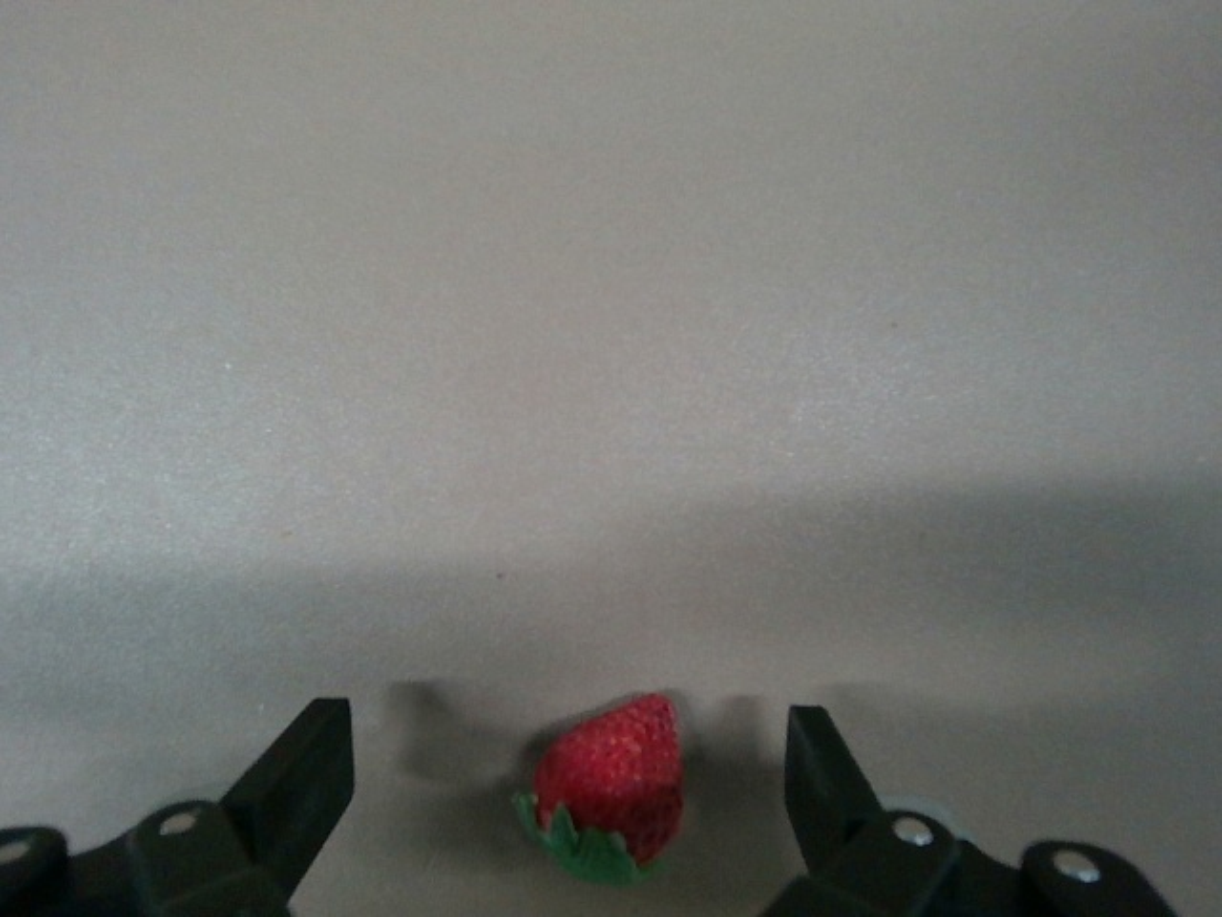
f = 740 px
The camera sees the strawberry seen at (604, 807) at a depth of 14.7 cm.
The physical width of the strawberry seen at (604, 807) comes out to 3.1 cm.
